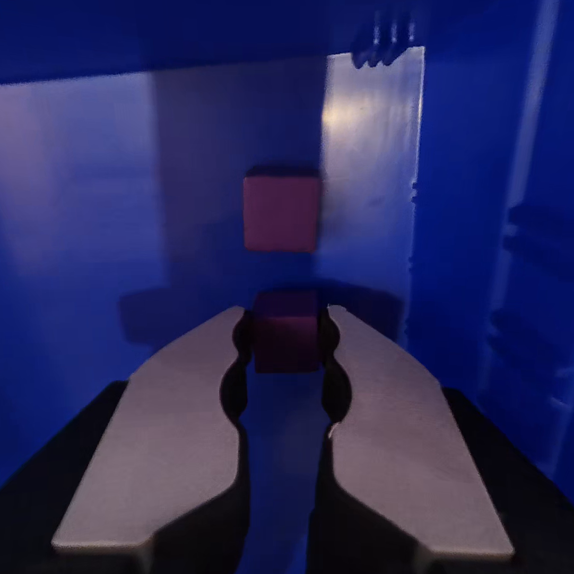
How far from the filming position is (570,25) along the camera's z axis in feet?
0.24

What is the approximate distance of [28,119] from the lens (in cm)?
13.0

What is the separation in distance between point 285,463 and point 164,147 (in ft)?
0.42

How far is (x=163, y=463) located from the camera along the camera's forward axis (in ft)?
0.23

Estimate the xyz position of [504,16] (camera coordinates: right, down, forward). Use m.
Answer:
(0.041, -0.049, 0.089)

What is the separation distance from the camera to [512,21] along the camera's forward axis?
0.286ft

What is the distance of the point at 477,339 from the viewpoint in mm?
107

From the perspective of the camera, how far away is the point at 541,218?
8.2 centimetres

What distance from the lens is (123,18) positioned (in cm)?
8.2

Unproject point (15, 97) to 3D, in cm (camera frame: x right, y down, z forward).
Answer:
(-7.6, -5.1, 12.8)

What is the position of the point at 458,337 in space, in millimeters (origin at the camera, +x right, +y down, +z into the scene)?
(47, 15, 116)

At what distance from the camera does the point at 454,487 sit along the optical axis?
2.67 inches

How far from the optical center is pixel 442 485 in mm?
68
